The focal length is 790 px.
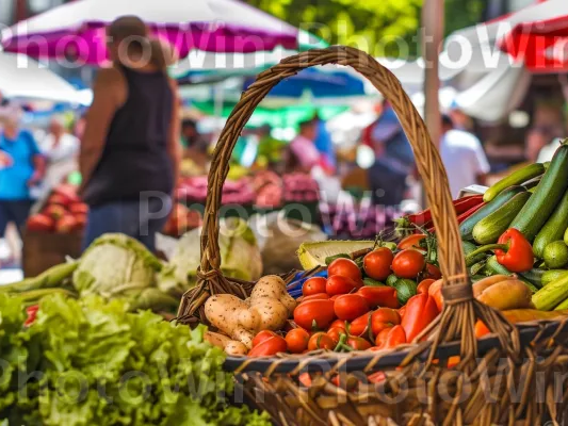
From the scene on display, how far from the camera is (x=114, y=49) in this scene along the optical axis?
15.7ft

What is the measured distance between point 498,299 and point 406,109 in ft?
1.72

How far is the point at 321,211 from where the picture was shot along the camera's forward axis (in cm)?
692

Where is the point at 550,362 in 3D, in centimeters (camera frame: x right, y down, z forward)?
(57, 32, 169)

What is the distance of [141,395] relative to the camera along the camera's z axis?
156 centimetres

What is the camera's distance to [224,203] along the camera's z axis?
7209 mm

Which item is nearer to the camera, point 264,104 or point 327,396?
point 327,396

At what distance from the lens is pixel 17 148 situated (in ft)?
33.8

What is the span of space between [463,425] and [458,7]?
1960 centimetres

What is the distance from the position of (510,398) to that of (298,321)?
63cm

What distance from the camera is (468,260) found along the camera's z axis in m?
2.35

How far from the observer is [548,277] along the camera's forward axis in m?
2.22

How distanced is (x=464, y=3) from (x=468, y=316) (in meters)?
19.7

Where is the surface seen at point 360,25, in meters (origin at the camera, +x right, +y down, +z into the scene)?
(1.37, -3.35, 14.03)

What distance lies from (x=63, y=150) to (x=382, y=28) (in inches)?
239

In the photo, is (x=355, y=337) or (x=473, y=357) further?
(x=355, y=337)

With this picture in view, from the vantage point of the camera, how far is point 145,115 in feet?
16.2

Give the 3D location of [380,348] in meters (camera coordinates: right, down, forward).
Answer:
(0.22, 0.31, 1.81)

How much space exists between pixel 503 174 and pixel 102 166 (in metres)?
5.20

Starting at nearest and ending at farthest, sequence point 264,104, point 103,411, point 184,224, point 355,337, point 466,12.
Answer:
point 103,411, point 355,337, point 184,224, point 264,104, point 466,12

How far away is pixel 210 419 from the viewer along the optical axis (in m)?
1.64

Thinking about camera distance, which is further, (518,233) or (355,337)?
(518,233)

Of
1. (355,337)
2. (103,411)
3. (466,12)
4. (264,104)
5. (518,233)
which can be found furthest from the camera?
(466,12)
